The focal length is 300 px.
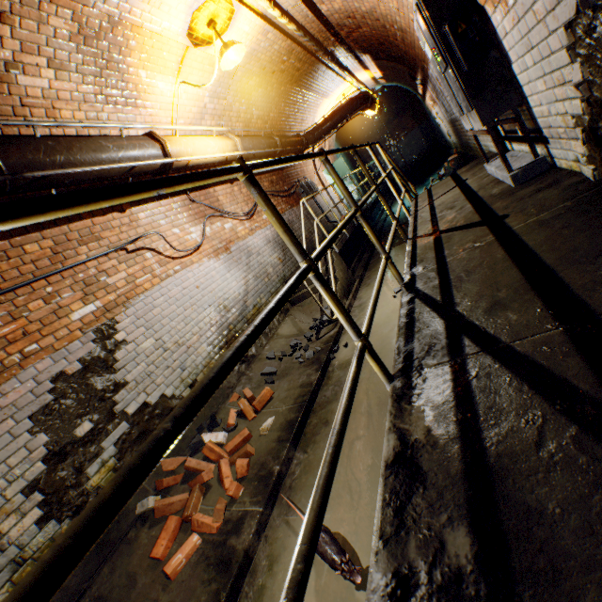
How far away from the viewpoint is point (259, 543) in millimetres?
2457

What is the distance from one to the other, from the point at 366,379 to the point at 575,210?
240 cm

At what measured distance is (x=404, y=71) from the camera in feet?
30.1

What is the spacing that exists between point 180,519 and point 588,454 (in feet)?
10.6

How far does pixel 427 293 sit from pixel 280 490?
7.36 ft

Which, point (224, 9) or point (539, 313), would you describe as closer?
point (539, 313)

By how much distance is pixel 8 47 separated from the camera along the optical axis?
2.74m

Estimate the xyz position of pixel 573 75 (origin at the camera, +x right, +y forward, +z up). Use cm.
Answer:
(143, 158, 118)

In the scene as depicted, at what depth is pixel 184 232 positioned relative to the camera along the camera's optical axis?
17.1 feet

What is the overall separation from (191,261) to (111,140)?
2.03 m

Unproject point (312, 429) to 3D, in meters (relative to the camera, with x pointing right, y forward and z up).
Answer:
(0.13, 3.32, -1.42)

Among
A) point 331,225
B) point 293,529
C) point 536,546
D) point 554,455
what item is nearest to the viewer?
point 536,546

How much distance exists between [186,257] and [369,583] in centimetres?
496

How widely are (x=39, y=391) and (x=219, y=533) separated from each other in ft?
7.14

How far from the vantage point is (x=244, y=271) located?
6.11m

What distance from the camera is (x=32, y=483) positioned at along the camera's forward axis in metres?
2.64

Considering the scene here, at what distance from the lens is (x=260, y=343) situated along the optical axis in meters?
5.45

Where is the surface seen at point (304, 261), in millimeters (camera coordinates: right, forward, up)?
(15, 1347, 175)

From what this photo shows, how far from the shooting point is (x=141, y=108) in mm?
4297

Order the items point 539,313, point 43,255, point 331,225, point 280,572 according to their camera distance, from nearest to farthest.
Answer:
point 539,313
point 280,572
point 43,255
point 331,225

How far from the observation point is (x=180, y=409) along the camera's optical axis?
63 centimetres

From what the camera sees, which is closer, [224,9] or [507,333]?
[507,333]

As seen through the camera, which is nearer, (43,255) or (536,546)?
(536,546)
